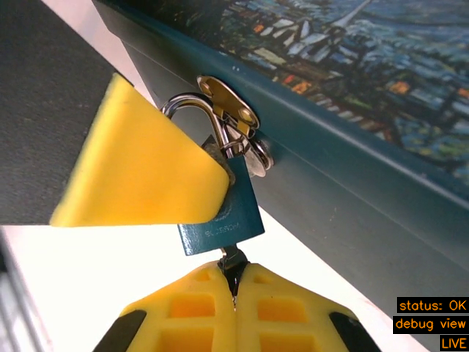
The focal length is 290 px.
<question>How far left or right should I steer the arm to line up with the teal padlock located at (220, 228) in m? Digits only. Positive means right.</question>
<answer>-0.005</answer>
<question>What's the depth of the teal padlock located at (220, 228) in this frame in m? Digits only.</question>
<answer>0.085</answer>
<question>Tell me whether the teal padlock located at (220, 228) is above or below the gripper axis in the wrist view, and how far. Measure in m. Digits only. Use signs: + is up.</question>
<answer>+0.020</answer>
